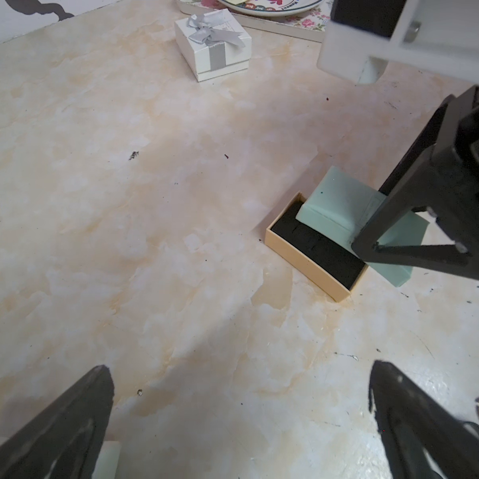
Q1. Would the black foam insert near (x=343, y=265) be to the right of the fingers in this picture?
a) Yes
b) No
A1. a) Yes

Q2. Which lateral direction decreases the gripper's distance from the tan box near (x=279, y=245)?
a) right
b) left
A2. a) right

